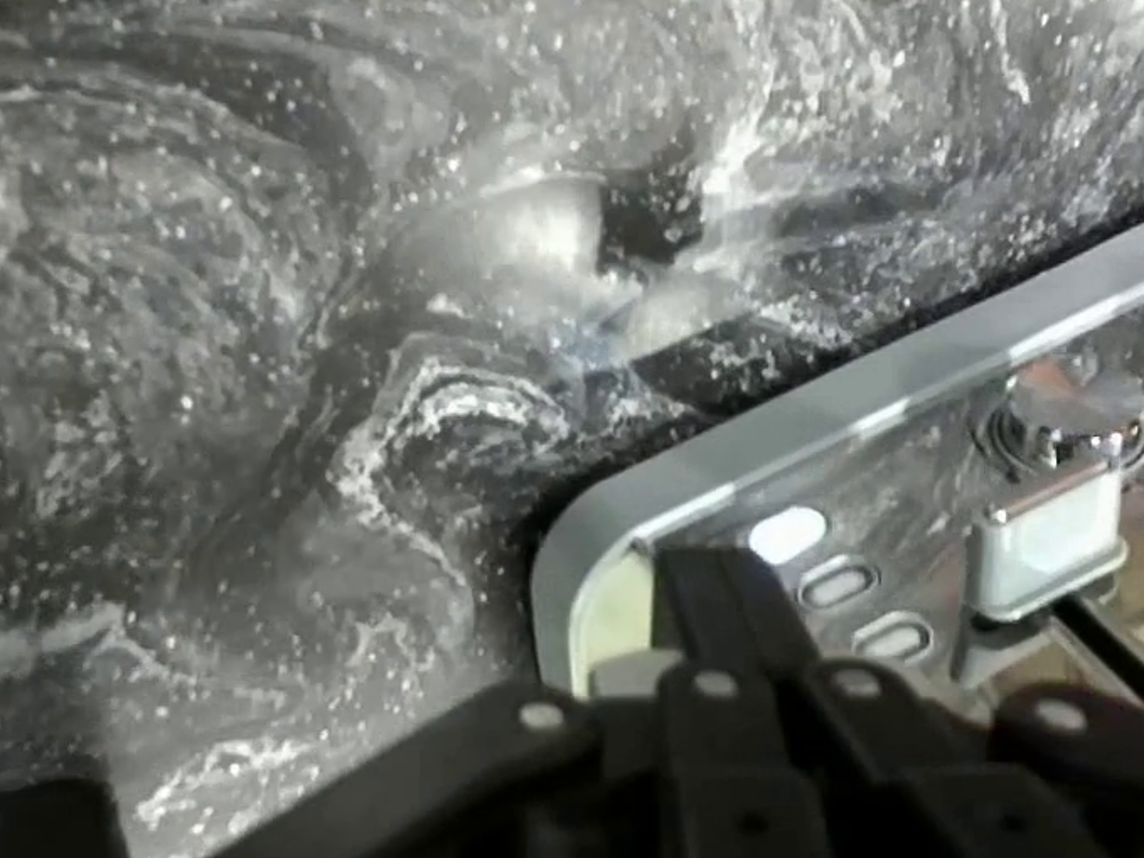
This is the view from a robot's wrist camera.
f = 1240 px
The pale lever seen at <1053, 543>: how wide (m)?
About 0.031m
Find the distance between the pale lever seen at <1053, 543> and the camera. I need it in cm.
About 22.1cm
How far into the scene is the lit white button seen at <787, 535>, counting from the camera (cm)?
About 25.2cm
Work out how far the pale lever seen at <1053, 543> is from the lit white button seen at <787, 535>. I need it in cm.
About 5.0cm
